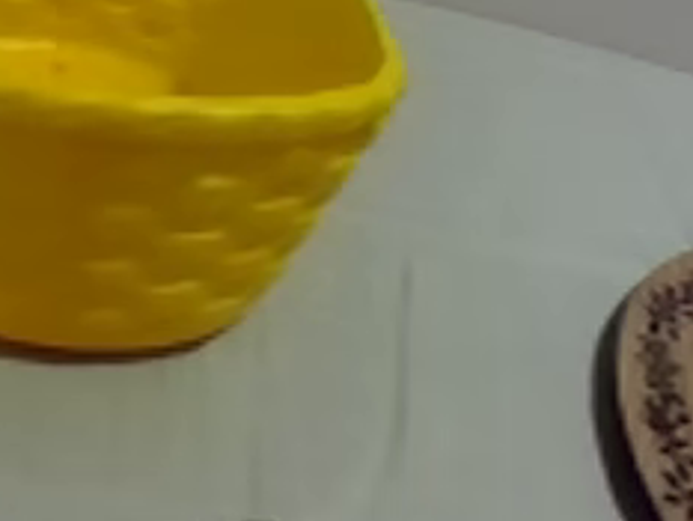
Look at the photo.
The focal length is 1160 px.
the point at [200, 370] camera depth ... 41.3 centimetres.
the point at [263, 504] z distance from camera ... 37.0 centimetres.
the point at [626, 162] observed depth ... 64.8 centimetres.
